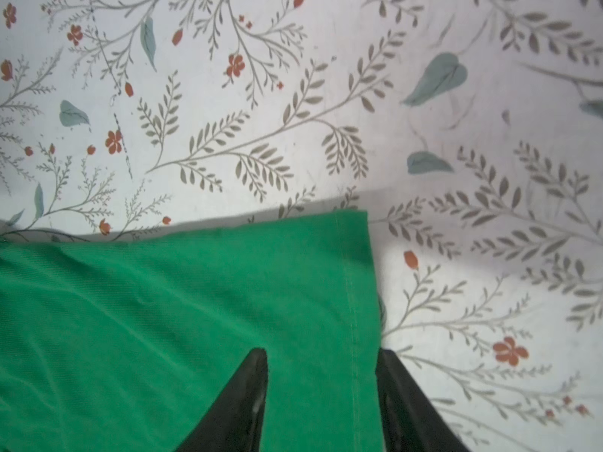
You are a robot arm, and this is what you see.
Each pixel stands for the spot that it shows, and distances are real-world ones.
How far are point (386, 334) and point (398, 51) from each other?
around 0.145 m

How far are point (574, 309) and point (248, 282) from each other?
around 0.172 m

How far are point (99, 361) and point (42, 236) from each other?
around 0.110 m

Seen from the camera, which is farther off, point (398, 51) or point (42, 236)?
point (42, 236)

